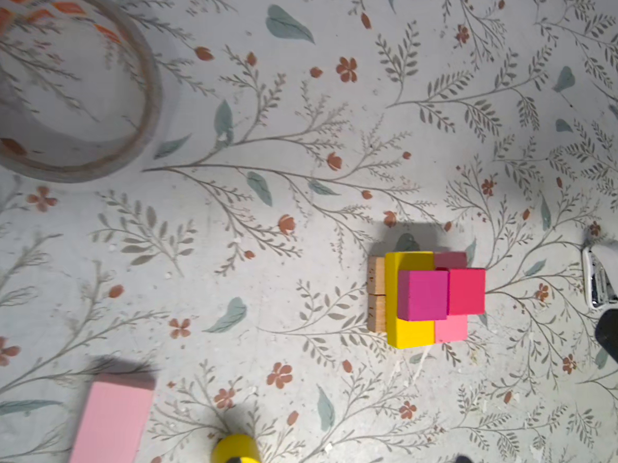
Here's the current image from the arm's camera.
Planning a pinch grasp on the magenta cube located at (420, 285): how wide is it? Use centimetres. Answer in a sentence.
Side to side, the width of the magenta cube located at (420, 285) is about 3 cm.

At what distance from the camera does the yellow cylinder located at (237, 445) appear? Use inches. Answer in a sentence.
The estimated depth of the yellow cylinder located at (237, 445) from the camera is 8 in.

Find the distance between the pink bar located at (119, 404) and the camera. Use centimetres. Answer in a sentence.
The distance between the lens and the pink bar located at (119, 404) is 19 cm.

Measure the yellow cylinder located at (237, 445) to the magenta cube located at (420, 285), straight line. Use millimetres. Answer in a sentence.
Going straight from the yellow cylinder located at (237, 445) to the magenta cube located at (420, 285) covers 144 mm.

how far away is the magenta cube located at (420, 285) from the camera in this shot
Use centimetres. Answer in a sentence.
The distance between the lens and the magenta cube located at (420, 285) is 22 cm.

